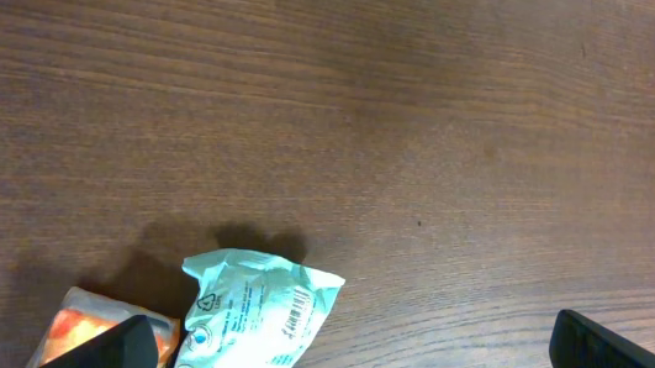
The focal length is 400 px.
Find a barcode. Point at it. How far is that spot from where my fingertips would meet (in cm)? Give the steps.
Where the fingertips would meet: pixel (352, 335), depth ≈ 9.5 cm
Barcode: pixel (301, 299), depth ≈ 20.3 cm
Forward = object depth - fingertip depth = 20.3 - 9.5 = 10.8 cm
Right of the fingertips ≈ -2.7 cm
Down from the fingertips ≈ 2.0 cm
Distance = √(forward² + right² + down²) = √(10.8² + (-2.7)² + 2.0²) = 11.3 cm
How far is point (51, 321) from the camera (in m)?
0.185
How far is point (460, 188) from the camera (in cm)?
27.0
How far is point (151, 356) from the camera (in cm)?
9.4
